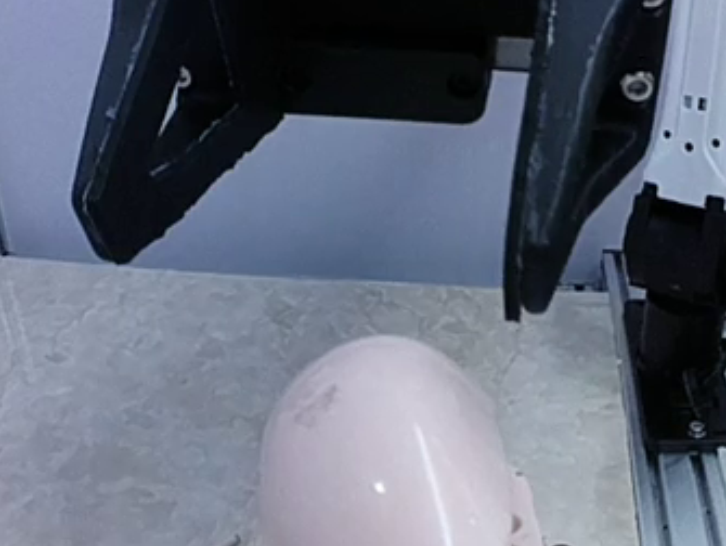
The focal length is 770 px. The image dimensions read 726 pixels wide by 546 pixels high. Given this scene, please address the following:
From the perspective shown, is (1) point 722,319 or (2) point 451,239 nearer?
(1) point 722,319

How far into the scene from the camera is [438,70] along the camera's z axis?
16.0 cm

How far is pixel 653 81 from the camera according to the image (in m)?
0.140

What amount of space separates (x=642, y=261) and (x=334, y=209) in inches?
14.61

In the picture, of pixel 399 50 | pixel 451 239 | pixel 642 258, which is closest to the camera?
pixel 399 50

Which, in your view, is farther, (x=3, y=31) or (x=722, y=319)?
(x=3, y=31)

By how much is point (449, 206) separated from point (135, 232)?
2.155 feet

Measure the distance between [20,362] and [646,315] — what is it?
517 millimetres

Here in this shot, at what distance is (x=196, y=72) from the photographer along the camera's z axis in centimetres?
14.6

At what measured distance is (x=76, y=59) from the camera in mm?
782

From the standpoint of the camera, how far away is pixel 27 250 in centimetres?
91.4

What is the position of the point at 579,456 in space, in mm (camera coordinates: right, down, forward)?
(141, 123, 485)

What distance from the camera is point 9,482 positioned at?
485mm

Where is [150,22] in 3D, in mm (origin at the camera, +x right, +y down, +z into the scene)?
(-36, -41, 120)

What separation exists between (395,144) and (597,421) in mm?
354

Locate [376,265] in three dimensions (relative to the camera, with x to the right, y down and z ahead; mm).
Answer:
(14, -8, 811)

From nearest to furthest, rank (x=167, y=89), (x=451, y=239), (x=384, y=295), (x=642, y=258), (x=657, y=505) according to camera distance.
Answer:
(x=167, y=89), (x=657, y=505), (x=642, y=258), (x=384, y=295), (x=451, y=239)

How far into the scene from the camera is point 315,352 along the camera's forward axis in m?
0.624

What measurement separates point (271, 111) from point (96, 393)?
1.559 feet

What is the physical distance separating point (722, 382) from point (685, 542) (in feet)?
0.539

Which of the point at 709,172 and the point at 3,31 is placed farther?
the point at 3,31

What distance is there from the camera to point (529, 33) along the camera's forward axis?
0.151 metres

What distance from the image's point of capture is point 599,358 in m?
0.588
